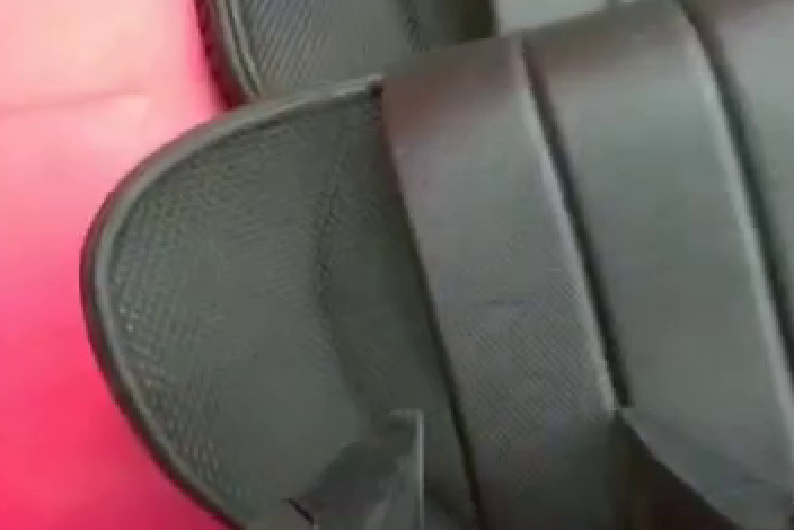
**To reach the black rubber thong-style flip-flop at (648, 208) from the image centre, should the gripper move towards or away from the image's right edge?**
Towards.

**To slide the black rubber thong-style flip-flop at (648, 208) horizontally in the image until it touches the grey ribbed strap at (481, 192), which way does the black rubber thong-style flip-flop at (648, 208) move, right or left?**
Left.

